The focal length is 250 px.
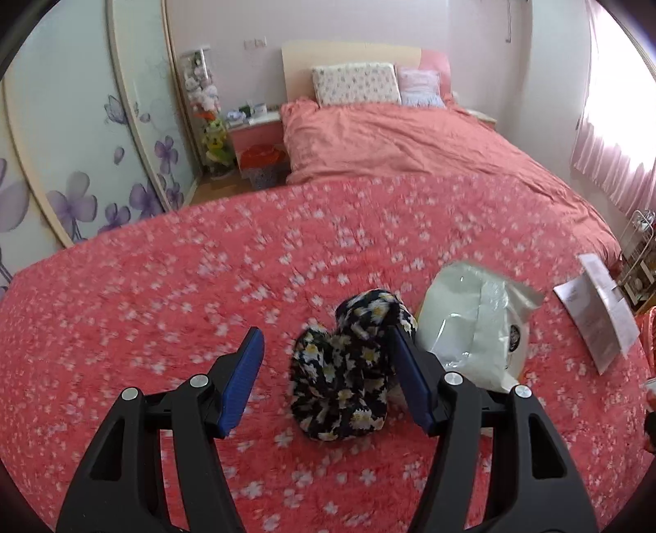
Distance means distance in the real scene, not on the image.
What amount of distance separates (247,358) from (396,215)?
0.686 ft

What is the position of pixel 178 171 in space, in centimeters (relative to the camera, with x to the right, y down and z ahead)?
(-110.1, -71.2, 155.4)

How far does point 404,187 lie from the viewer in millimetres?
286

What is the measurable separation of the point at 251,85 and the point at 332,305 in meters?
2.132

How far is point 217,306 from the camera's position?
0.184 metres

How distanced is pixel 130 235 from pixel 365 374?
335 mm

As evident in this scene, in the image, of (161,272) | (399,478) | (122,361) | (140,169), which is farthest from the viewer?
(140,169)

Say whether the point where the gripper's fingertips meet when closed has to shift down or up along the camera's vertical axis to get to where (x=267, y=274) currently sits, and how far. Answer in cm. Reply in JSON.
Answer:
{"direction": "up", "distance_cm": 2.9}

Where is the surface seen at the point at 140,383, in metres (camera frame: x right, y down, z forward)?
(-0.140, 0.087, 0.137)

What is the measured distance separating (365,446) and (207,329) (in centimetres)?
13.5

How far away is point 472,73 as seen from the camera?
1.659 meters

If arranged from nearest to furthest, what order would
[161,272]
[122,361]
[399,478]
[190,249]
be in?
1. [399,478]
2. [122,361]
3. [161,272]
4. [190,249]

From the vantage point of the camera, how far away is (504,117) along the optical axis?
6.598 ft

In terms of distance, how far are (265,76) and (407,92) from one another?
114.0cm

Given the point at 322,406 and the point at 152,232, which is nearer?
the point at 322,406

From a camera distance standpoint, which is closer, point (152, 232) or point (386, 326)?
point (386, 326)

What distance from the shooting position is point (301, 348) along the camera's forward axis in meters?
0.112

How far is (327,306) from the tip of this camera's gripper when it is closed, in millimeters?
50

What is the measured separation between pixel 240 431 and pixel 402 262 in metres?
0.175

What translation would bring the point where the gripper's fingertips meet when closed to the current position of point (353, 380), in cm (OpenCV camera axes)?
(1.2, 1.8, -2.2)

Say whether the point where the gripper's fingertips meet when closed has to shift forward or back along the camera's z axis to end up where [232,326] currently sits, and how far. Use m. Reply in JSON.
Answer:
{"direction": "forward", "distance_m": 0.042}

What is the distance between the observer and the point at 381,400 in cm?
11.6

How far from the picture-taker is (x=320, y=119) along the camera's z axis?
1.348 m

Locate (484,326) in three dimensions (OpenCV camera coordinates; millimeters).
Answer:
(89, 33, 121)

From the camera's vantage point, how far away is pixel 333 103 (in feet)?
5.115

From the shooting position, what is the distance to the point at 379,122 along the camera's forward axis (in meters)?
1.289

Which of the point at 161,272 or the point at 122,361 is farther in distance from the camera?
the point at 161,272
